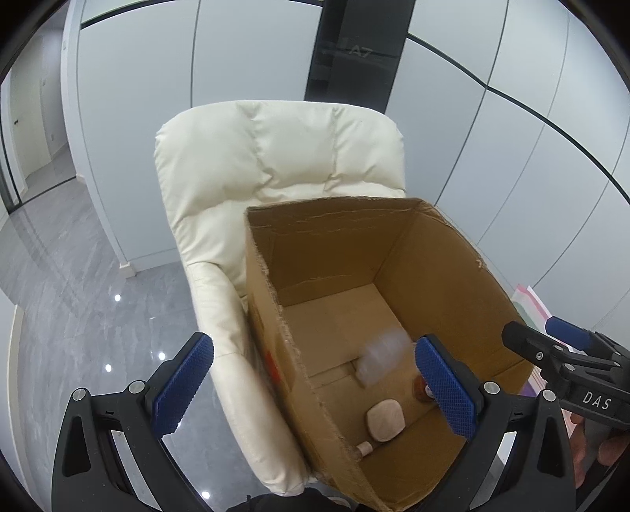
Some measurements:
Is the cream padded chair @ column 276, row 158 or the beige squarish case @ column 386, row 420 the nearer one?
The beige squarish case.

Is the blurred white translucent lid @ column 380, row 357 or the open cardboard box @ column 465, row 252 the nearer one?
The open cardboard box.

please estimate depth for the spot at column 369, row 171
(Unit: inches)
Roughly 19 in.

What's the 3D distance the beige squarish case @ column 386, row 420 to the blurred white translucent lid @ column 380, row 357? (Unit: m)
Roughly 0.12 m.

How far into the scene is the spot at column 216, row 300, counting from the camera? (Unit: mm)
Roughly 291 mm.

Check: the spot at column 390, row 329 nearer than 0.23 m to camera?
No.

